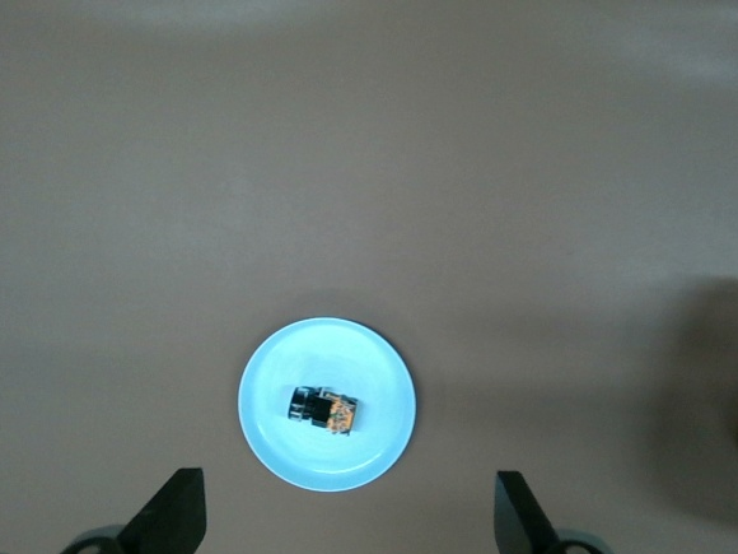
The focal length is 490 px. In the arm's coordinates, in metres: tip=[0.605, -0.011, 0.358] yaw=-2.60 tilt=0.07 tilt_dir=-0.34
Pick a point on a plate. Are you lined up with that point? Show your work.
Plate: pixel (377, 369)
Going straight down, the gripper lands at: (385, 357)
Offset right in the picture: about -0.010 m
Offset up in the picture: about -0.014 m
Picture right, in the arm's axes = (cos(yaw), sin(yaw)) = (cos(-2.60), sin(-2.60)) = (-0.857, -0.516)
Picture up, in the arm's axes = (-sin(yaw), cos(yaw)) = (0.516, -0.857)
Move = offset right * picture right + offset up * picture up = -0.010 * (-0.857, -0.516) + (-0.014) * (0.516, -0.857) = (0.001, 0.017) m
Goal = tip + move = (0.605, -0.011) + (0.001, 0.017) = (0.606, 0.006) m
Distance to move = sqrt(0.001^2 + 0.017^2) = 0.017 m
Lined up (within 0.02 m)? 0.017 < 0.02, so yes
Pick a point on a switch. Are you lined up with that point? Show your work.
Switch: pixel (323, 411)
Going straight down, the gripper lands at: (385, 357)
Offset right in the picture: about -0.064 m
Offset up in the picture: about -0.052 m
Picture right, in the arm's axes = (cos(yaw), sin(yaw)) = (cos(-2.60), sin(-2.60)) = (-0.857, -0.516)
Picture up, in the arm's axes = (-sin(yaw), cos(yaw)) = (0.516, -0.857)
Move = offset right * picture right + offset up * picture up = -0.064 * (-0.857, -0.516) + (-0.052) * (0.516, -0.857) = (0.028, 0.078) m
Goal = tip + move = (0.605, -0.011) + (0.028, 0.078) = (0.633, 0.067) m
Distance to move = sqrt(0.028^2 + 0.078^2) = 0.083 m
Lined up (within 0.02 m)? 0.083 >= 0.02, so no
